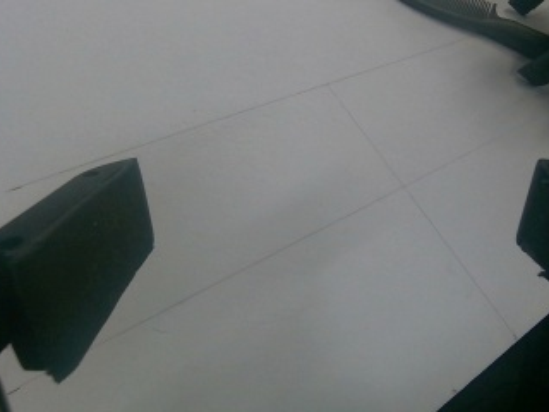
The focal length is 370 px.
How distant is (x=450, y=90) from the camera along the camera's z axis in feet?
0.904

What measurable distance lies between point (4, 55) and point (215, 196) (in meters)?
0.158

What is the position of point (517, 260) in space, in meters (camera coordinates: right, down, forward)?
(0.150, 0.034, 0.216)

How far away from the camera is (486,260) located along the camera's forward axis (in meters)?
0.214

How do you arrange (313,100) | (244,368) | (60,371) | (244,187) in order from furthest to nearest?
(313,100)
(244,187)
(244,368)
(60,371)

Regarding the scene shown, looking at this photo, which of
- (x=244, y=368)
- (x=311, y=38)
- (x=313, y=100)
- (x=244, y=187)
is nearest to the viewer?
(x=244, y=368)

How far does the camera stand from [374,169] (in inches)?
9.24

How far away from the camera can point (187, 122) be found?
234mm

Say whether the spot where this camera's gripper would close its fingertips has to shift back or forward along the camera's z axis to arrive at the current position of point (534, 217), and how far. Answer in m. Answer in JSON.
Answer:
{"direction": "back", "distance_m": 0.029}

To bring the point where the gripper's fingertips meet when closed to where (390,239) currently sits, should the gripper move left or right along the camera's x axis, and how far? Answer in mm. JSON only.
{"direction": "right", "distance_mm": 53}

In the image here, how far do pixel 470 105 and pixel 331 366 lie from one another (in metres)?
0.218

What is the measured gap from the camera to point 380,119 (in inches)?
9.99

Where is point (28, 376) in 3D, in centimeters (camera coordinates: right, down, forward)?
(-10.2, 7.1, 16.5)

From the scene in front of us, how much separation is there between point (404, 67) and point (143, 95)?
7.48 inches

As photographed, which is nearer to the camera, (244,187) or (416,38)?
(244,187)

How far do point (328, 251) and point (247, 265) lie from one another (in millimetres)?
45

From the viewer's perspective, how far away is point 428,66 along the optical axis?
284mm

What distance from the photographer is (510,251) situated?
0.219 meters

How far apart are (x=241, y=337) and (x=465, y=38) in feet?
0.993

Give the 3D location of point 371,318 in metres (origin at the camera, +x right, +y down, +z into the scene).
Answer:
(0.051, 0.059, 0.191)

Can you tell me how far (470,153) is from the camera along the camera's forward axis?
25.0 centimetres

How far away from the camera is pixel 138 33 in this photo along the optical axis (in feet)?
0.863

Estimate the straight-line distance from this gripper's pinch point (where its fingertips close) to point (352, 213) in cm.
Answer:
11.6

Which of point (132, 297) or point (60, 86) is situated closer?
point (132, 297)

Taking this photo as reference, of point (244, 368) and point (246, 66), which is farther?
point (246, 66)

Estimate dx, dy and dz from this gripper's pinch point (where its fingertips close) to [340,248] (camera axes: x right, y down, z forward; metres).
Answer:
(0.022, 0.028, 0.101)

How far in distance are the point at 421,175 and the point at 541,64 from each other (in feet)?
0.507
